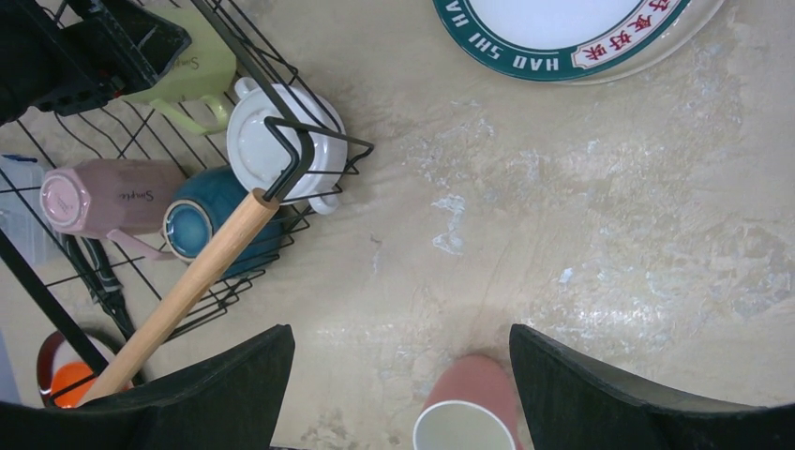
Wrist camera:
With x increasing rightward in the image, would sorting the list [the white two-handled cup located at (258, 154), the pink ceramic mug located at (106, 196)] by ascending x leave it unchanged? no
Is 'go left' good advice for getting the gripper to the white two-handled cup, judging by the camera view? yes
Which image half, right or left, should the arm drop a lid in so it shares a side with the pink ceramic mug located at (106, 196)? left
